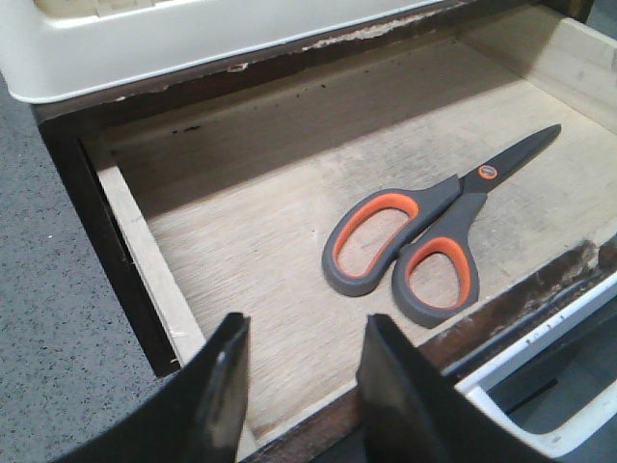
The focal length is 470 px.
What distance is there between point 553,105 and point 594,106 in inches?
1.00

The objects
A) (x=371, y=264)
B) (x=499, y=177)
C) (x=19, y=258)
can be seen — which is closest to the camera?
(x=371, y=264)

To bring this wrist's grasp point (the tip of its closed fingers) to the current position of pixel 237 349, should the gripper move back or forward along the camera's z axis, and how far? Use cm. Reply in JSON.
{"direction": "back", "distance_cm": 2.4}

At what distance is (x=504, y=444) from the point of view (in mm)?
66

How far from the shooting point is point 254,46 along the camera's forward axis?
0.716ft

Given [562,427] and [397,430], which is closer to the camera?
[397,430]

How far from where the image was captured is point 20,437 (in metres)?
0.301

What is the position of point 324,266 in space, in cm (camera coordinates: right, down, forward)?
(0.8, 2.7, 24.0)

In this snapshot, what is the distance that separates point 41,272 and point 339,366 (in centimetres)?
29.5

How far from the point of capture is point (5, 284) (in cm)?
38.4

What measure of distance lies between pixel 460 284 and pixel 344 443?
13.4 cm

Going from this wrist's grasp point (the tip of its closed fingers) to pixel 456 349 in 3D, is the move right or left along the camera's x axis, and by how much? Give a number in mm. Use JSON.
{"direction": "right", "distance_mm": 44}

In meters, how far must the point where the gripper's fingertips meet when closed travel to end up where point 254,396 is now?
0.100

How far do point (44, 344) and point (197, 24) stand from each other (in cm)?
26.9

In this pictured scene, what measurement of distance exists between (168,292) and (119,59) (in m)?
0.096

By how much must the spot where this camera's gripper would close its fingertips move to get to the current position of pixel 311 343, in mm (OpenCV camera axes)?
(2, 27, 103)

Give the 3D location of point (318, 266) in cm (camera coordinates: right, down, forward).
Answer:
(0.5, 2.8, 24.8)

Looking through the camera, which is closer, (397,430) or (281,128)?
(397,430)

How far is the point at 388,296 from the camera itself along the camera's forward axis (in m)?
0.237

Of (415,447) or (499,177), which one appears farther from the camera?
(499,177)

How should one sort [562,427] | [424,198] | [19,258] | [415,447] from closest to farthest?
[415,447], [562,427], [424,198], [19,258]

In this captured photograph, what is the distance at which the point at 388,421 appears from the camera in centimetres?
9.0

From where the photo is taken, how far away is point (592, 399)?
0.163m

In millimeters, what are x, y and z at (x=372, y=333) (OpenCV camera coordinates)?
(14, 26, 102)

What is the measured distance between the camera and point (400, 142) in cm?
31.8

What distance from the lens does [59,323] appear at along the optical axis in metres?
0.359
